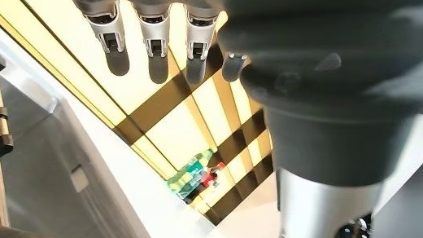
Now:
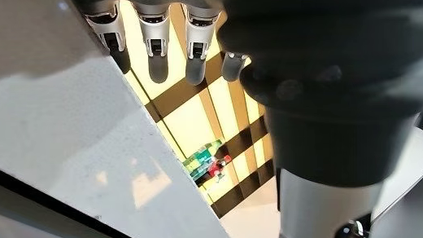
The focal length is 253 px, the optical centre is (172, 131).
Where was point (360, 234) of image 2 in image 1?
on the gripper
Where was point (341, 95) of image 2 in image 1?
on the gripper
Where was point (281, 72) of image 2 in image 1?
on the gripper
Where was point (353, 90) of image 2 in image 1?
on the gripper
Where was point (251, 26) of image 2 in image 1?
on the gripper
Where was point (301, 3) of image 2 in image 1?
on the gripper
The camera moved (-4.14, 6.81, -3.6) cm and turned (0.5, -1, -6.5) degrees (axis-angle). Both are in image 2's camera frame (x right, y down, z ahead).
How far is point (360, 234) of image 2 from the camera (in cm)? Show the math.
Same point in image 1: it moves with the camera, so can't triangulate
Estimated depth ≈ 10.8 cm
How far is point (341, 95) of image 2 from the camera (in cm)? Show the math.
Same point in image 1: it moves with the camera, so can't triangulate
Estimated depth ≈ 6.5 cm
